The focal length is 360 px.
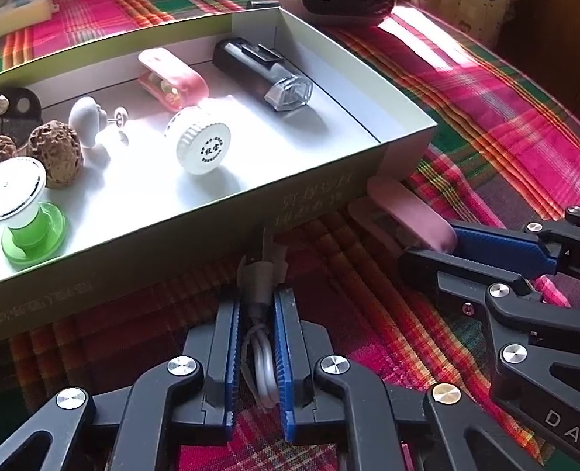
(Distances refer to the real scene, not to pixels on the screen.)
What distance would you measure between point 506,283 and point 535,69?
38.75 inches

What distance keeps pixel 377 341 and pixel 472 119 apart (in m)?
0.192

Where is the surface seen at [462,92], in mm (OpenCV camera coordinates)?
(146, -114, 257)

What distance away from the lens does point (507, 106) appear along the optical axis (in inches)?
10.31

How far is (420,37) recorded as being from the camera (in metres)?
0.319

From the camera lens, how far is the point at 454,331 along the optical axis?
0.449 ft

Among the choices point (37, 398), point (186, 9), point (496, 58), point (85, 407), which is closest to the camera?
point (85, 407)

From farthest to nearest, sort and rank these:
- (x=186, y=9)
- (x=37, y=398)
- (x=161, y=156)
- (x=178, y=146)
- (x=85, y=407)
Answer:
(x=186, y=9) > (x=161, y=156) > (x=178, y=146) > (x=37, y=398) > (x=85, y=407)

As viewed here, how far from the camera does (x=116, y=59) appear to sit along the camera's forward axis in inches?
7.15

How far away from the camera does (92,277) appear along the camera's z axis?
10.2 cm

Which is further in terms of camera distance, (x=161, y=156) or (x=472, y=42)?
(x=472, y=42)

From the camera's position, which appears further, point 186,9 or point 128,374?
point 186,9

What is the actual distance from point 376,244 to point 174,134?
10.0 cm

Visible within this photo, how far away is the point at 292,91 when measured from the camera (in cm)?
18.7

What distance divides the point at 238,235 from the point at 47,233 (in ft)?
0.265

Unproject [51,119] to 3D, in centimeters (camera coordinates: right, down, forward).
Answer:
(-14.0, -6.6, 17.0)

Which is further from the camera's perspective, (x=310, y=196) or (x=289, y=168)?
(x=289, y=168)

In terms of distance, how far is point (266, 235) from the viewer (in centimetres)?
12.9

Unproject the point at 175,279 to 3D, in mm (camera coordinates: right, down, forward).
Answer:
(-43, 17, 132)

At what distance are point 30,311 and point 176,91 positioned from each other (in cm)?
13.0

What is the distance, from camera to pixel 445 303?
119 mm

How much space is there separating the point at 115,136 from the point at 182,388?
14.5 centimetres

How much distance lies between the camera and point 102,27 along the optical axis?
0.248 metres
